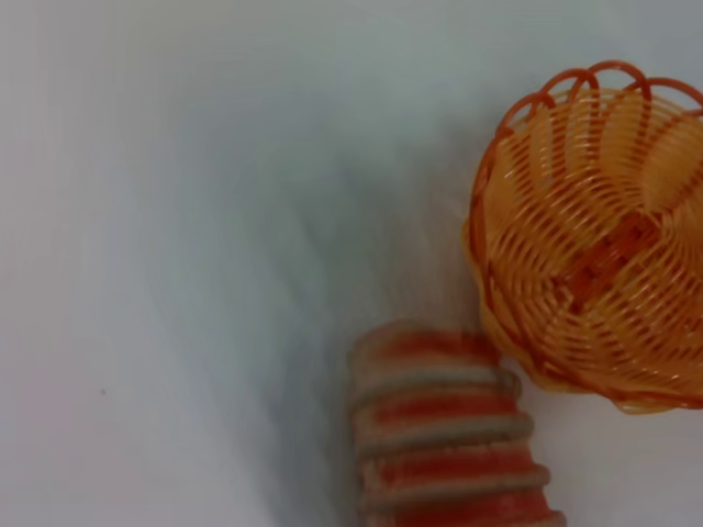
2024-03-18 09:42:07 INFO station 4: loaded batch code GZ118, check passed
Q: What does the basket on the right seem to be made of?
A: It seems to be made of woven wicker or a wicker-like plastic.
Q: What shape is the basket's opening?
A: The basket's opening is round.
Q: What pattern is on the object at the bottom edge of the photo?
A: Red and greyish ridged stripes
Q: How far does the spot at pixel (81, 401) lie from the point of view of this shot in meters? A rough figure will do.
A: 0.20
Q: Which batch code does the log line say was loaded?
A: Batch code GZ118
Q: What distance separates the spot seen at (450, 440) from the camera in meters? A rough figure will do.
A: 0.20
